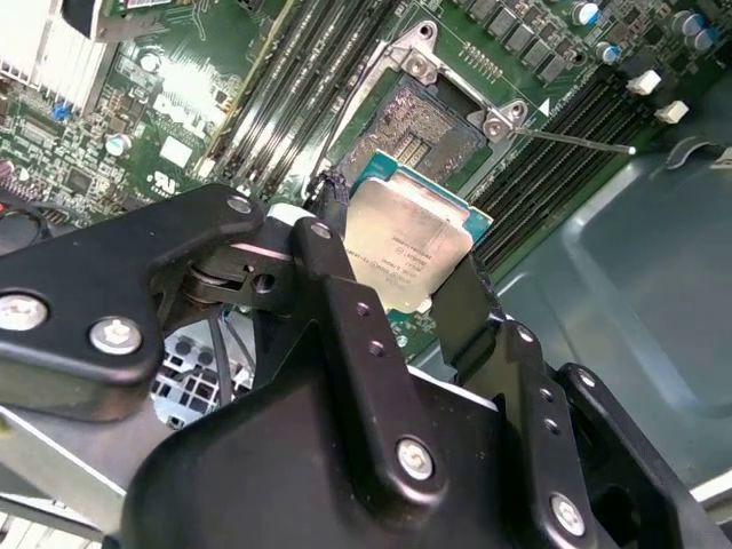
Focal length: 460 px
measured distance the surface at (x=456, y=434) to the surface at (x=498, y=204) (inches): 7.0
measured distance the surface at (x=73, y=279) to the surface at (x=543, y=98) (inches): 8.2
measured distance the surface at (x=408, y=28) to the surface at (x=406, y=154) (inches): 2.2
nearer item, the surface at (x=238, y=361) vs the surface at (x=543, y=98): surface at (x=543, y=98)
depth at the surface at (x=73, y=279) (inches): 2.6
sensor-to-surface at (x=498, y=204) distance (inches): 9.4
